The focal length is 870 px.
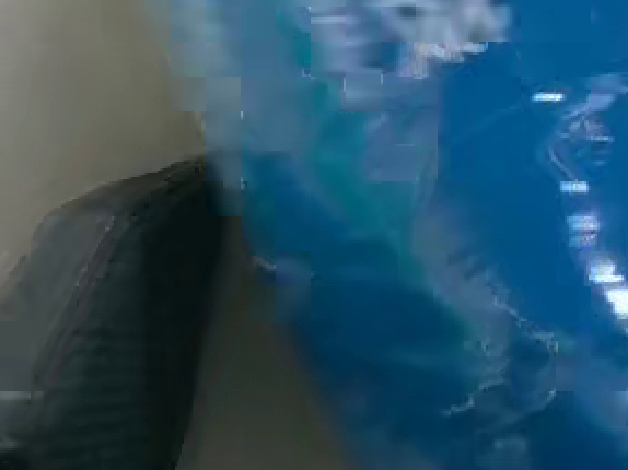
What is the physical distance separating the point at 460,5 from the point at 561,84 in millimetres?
10

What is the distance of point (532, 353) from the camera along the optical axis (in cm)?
6.4

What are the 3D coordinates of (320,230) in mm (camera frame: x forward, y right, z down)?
(70, 1, 0)

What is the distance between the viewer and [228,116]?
0.073m

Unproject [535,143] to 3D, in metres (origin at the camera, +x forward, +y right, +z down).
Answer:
(0.065, 0.017, -0.007)

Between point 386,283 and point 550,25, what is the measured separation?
0.079ft

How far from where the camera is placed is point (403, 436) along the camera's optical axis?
7.0 centimetres

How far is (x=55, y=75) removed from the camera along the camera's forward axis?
95mm

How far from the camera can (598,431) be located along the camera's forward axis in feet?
0.205

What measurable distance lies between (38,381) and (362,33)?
0.111ft

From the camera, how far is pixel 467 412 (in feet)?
0.217

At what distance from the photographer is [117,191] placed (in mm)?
82

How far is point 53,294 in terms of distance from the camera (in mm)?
69

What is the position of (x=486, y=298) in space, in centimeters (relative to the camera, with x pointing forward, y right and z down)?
(6.5, 1.3, 0.5)

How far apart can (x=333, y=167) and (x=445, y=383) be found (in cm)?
1.9

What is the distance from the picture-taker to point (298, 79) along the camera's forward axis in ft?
0.225

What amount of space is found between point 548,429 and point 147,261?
0.036 meters
